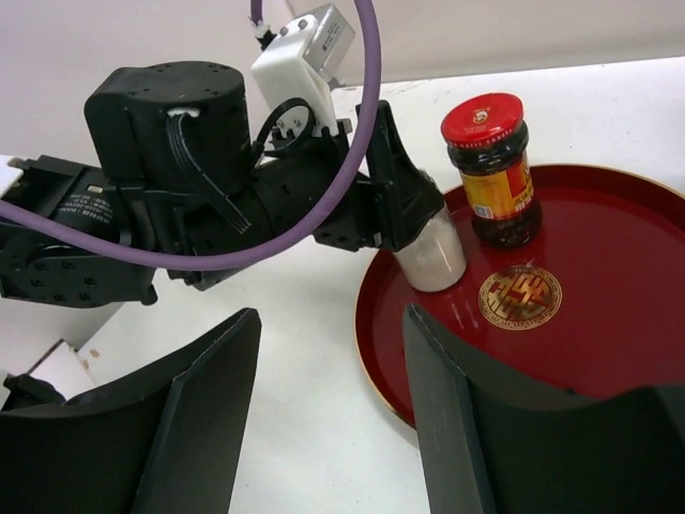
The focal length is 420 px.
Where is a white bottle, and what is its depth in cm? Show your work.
Location: (435, 254)
Opposite edges: (409, 283), (457, 237)
Size in the image = √((457 - 409)² + (283 - 237)²) = 66 px
Real size ≈ 6.5 cm
Depth = focal length · real size / size in the image = 420 · 6.5 / 66 = 41.4 cm
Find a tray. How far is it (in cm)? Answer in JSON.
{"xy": [599, 321], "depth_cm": 32.7}
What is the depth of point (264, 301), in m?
0.529
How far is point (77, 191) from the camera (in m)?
0.235
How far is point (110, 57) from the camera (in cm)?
65.0
